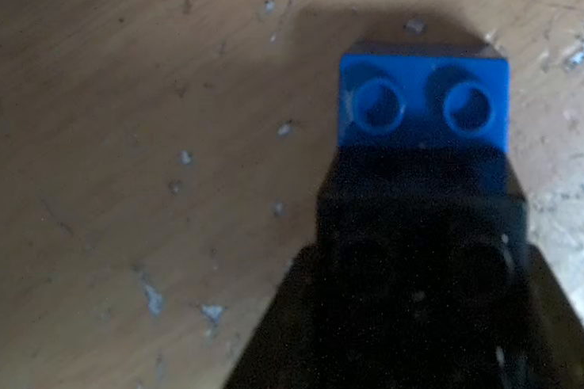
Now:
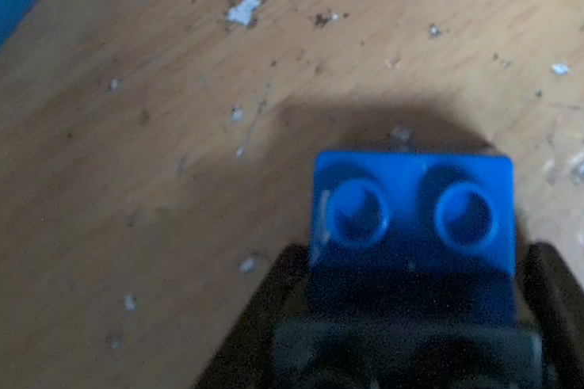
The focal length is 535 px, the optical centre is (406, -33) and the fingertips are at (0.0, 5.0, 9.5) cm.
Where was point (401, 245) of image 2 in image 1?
[415, 130]
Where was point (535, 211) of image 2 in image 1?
[529, 94]
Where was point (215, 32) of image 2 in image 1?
out of view
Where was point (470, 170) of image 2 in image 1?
[472, 71]
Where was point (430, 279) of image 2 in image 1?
[440, 157]
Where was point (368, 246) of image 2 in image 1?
[388, 131]
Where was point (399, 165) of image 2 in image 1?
[412, 66]
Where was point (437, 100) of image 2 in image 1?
out of view
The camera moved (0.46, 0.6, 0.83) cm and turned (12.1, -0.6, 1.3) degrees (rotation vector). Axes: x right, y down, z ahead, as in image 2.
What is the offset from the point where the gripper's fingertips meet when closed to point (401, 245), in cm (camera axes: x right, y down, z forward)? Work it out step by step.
In image 1: (415, 130)
Lens distortion: small
Corrected for the turn = (415, 130) rotated by (-12.1, 0.6, -1.3) degrees = (427, 264)
Parallax in x = 427 - 401 = 26 px
Pixels from centre = 427 - 406 = 21 px
Depth = (focal length × move right - pixels from centre × move ahead) / parallax = (535 × 0.46 - 21 × 0.83) / 26 = (246.1 - 17.43) / 26 = 228.67 / 26 = 8.8 cm
Right of the camera ≈ -0.1 cm
Down from the camera ≈ 4.3 cm
Offset = (right, down, depth) - fingertips = (-0.1, 4.3, 8.8) - (0.0, 5.0, 9.5) = (-0.1, -0.7, -0.7) cm
Between the fingers? yes
